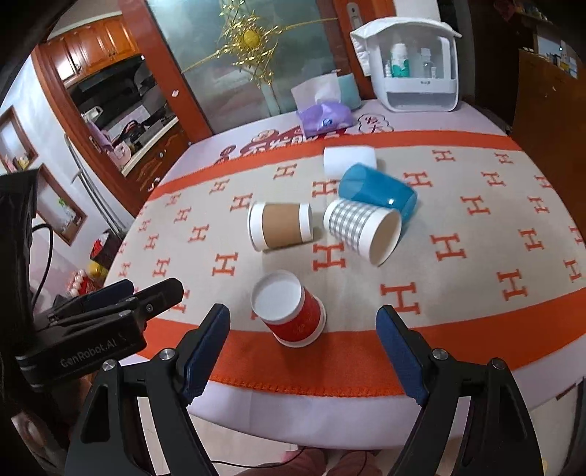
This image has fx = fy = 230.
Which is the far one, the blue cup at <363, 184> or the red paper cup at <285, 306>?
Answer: the blue cup
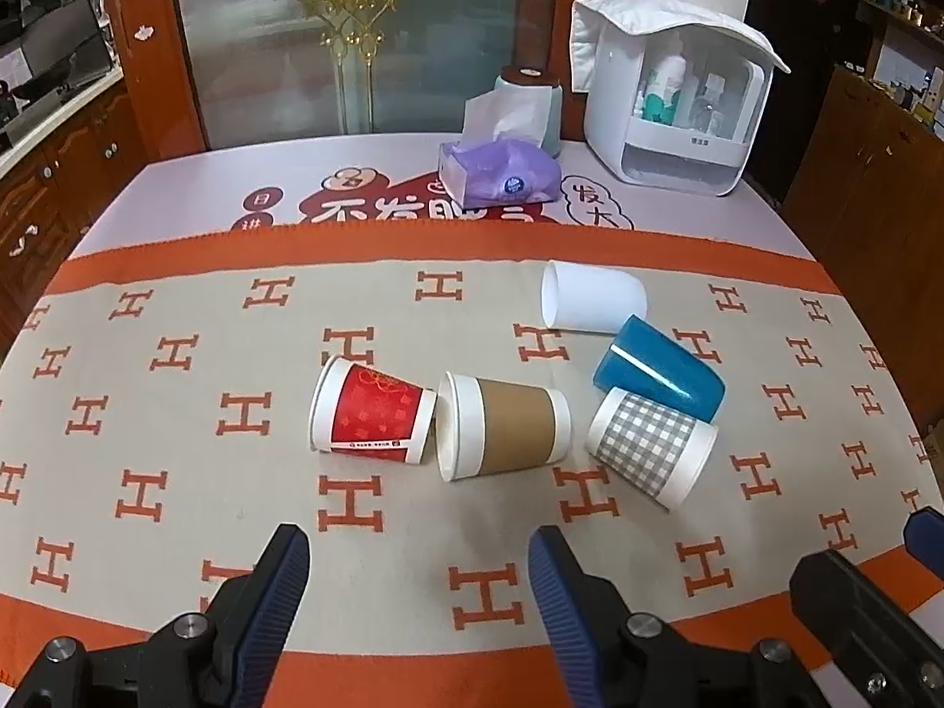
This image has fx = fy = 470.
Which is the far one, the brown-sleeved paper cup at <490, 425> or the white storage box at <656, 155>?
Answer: the white storage box
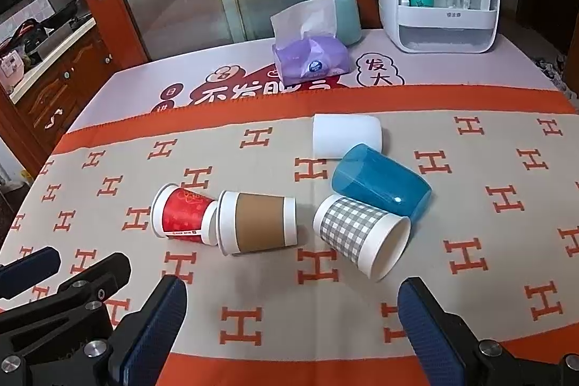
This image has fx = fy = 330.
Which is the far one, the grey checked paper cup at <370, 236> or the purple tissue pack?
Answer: the purple tissue pack
